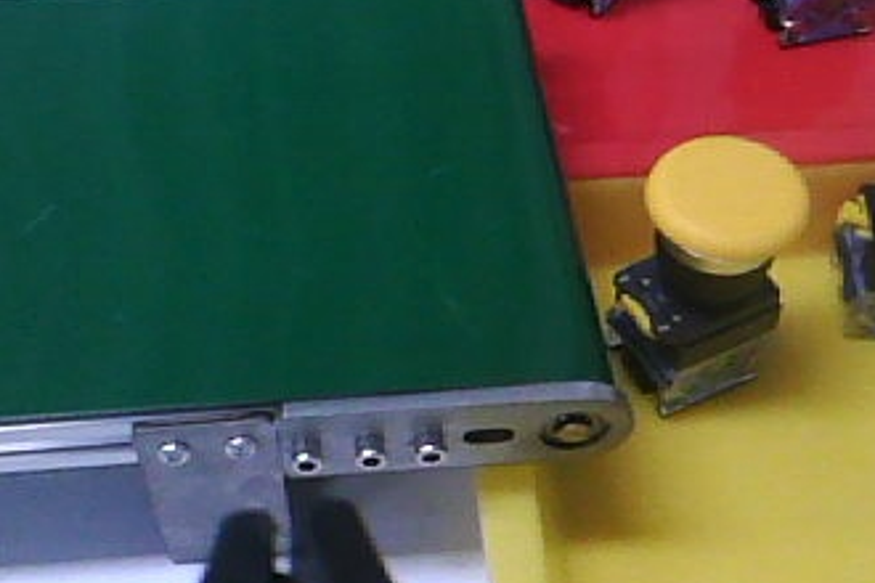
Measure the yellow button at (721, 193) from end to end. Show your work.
Physical span ≈ 3.5 cm
Edge pixels: (677, 149), (778, 250)
Span in pixels = √((778 − 677)² + (250 − 149)²) = 143 px
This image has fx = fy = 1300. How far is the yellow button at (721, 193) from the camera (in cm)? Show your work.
Distance from the camera = focal length × physical span ÷ span in pixels = 1300 × 3.5 ÷ 143 = 31.8 cm
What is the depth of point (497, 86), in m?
0.354
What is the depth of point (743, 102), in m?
0.434
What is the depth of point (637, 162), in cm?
38.3
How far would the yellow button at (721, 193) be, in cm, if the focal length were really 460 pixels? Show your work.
Distance from the camera = focal length × physical span ÷ span in pixels = 460 × 3.5 ÷ 143 = 11.3 cm
